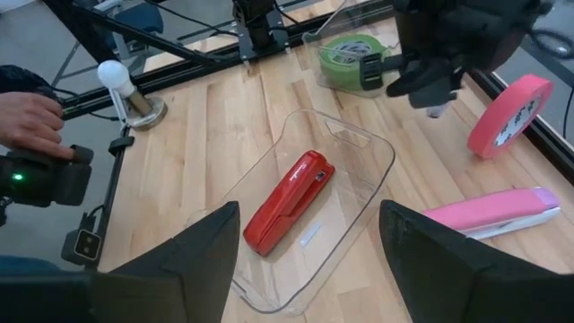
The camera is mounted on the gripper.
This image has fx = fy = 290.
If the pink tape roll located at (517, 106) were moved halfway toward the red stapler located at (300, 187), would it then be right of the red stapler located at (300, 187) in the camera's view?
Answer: Yes
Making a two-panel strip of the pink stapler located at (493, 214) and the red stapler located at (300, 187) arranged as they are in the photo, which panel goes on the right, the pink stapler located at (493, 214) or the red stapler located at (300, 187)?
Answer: The pink stapler
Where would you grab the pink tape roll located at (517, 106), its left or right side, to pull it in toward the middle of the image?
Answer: Left
